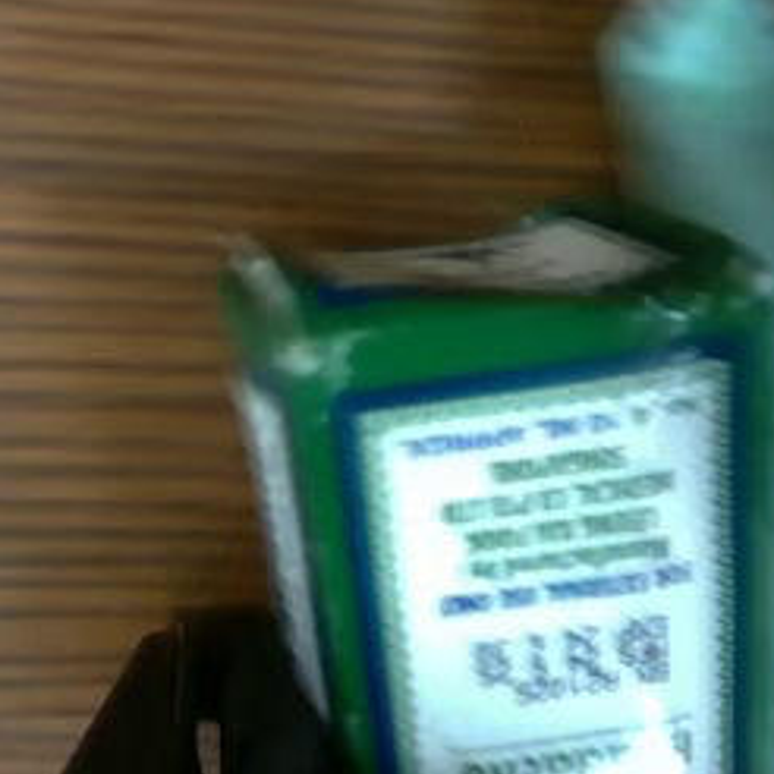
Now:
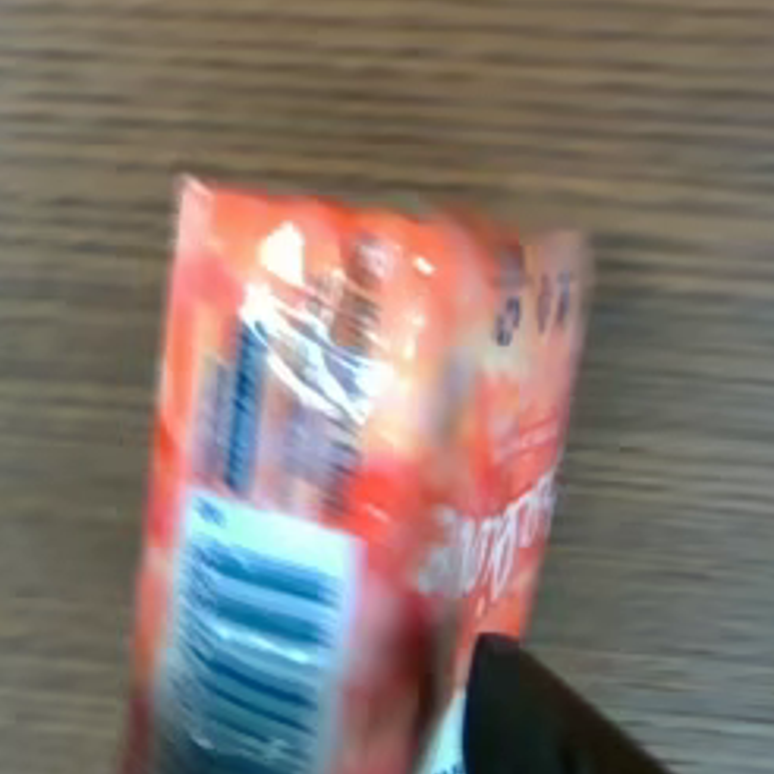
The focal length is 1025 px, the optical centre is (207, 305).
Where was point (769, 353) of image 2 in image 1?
out of view
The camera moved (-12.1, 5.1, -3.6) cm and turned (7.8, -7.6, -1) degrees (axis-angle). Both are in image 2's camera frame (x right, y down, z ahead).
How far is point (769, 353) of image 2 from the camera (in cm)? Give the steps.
Same point in image 1: out of view, so can't triangulate
Depth by eye ≈ 13.2 cm
